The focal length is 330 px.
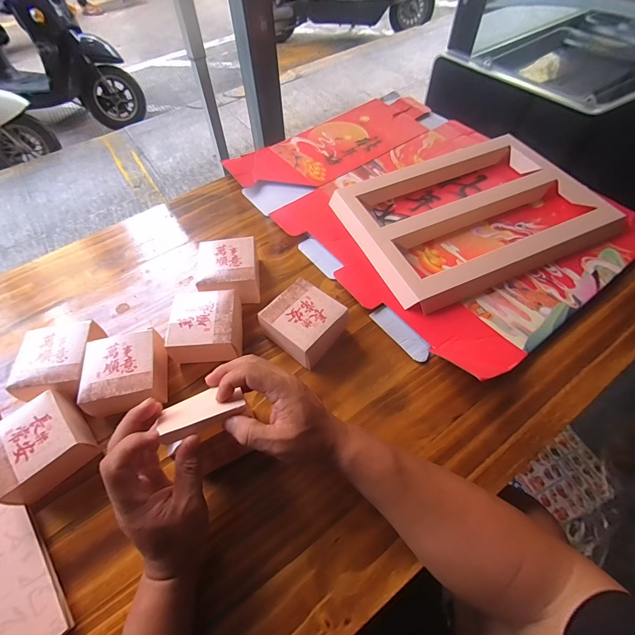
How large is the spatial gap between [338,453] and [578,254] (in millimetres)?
514

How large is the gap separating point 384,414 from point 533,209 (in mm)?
477

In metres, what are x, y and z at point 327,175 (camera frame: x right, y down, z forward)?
(0.018, -0.283, 0.668)

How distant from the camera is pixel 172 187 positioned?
77.60 inches

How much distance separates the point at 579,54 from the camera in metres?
1.59

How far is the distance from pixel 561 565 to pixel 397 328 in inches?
11.44

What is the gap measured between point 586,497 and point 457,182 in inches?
41.05

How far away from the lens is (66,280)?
0.55 m

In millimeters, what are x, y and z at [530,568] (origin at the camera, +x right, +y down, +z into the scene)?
(175, 208, 281)

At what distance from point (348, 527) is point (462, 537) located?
11.7 cm

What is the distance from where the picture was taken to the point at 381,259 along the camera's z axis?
528 mm

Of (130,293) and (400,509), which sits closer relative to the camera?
(400,509)

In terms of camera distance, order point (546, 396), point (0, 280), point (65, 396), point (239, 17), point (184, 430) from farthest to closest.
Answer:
1. point (239, 17)
2. point (0, 280)
3. point (546, 396)
4. point (65, 396)
5. point (184, 430)

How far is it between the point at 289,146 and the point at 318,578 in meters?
0.75

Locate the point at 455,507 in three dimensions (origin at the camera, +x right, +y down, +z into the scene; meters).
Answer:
(0.123, 0.171, 0.304)

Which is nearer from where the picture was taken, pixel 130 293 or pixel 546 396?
pixel 546 396

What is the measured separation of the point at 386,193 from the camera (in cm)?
63.5

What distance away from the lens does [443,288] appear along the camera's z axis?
49.9cm

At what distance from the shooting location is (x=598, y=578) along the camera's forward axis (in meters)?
0.28

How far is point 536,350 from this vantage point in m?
0.46

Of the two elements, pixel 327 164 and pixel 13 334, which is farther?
pixel 327 164

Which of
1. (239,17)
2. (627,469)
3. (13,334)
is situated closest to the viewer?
(13,334)

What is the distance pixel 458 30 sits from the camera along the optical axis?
1307mm
